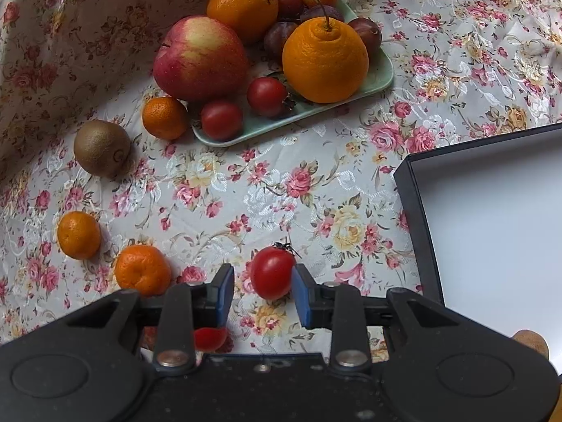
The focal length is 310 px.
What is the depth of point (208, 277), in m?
0.226
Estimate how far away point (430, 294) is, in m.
0.177
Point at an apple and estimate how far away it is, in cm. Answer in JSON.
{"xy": [199, 63], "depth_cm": 20.4}
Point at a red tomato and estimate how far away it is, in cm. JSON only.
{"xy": [265, 93], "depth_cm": 23.0}
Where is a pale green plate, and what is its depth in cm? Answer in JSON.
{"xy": [378, 78], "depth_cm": 24.6}
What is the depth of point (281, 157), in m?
0.243
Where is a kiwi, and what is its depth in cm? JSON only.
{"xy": [102, 145], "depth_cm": 23.2}
